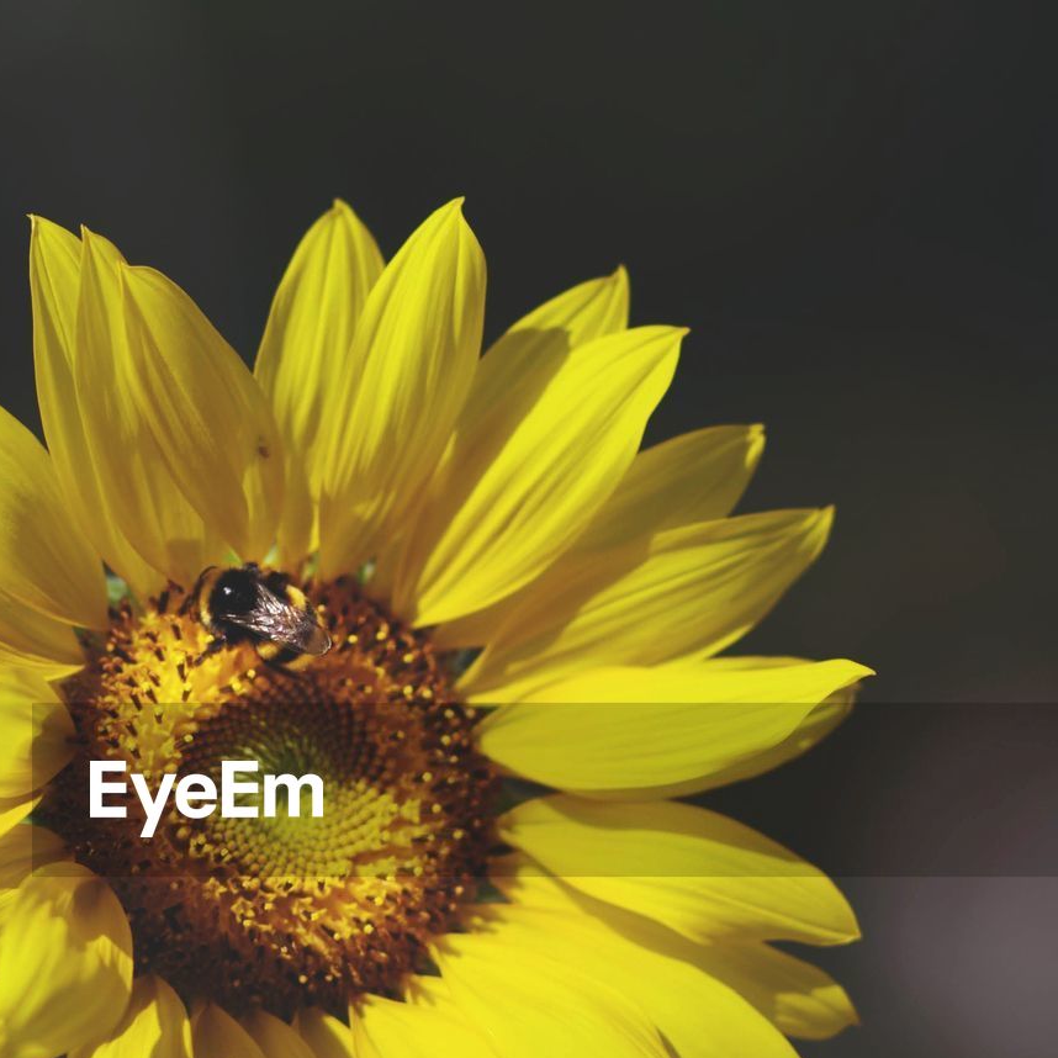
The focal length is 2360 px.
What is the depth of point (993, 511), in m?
0.388
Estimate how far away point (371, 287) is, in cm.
24.2
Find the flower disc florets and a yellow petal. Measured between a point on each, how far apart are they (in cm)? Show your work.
Flower disc florets: pixel (284, 866), depth ~ 26.0 cm
Yellow petal: pixel (667, 725), depth ~ 24.4 cm
Offset across the image ~ 4.2 cm
Depth offset = 26.0 - 24.4 = 1.6 cm
Distance = sqrt(offset across the image**2 + depth offset**2) = sqrt(4.2**2 + 1.6**2) = 4.5 cm
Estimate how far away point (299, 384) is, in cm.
24.4
